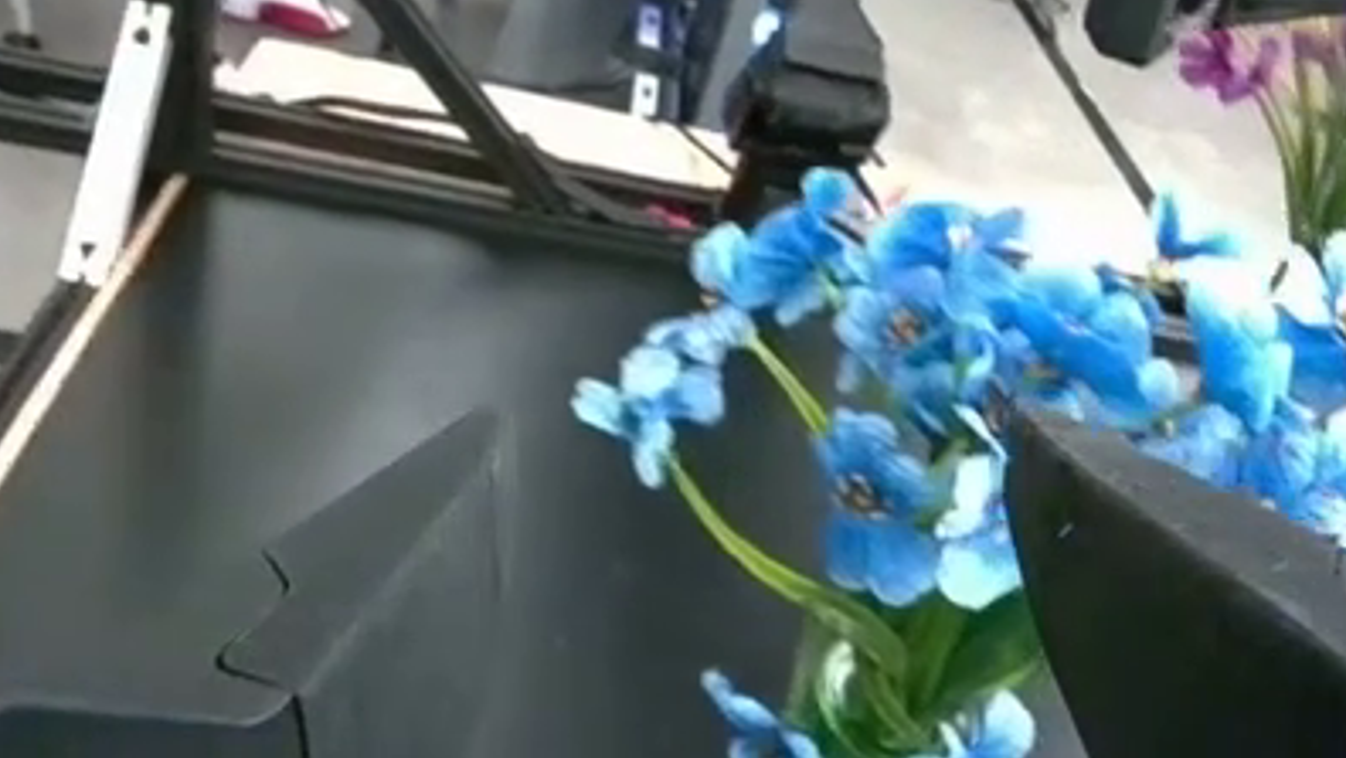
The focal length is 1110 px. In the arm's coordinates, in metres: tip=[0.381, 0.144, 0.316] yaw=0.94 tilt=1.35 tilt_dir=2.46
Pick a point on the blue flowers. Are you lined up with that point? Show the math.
Blue flowers: at (1031, 375)
Where the gripper would land if lowered straight down: below the image
Gap right in the image ≈ 0.061 m
Gap up in the image ≈ 0.074 m
Image right, in the arm's axes = (cos(yaw), sin(yaw)) = (cos(0.94), sin(0.94)) = (0.590, 0.808)
Image up, in the arm's axes = (-sin(yaw), cos(yaw)) = (-0.808, 0.590)
Move = gap right × image right + gap up × image up = 0.061 × (0.590, 0.808) + 0.074 × (-0.808, 0.590) = (-0.024, 0.093) m
Target = tip + move = (0.381, 0.144) + (-0.024, 0.093) = (0.357, 0.237) m
Distance to move = √((-0.024)² + 0.093²) = 0.096 m
Lined up (within 0.02 m)? 0.096 ≥ 0.02, so no
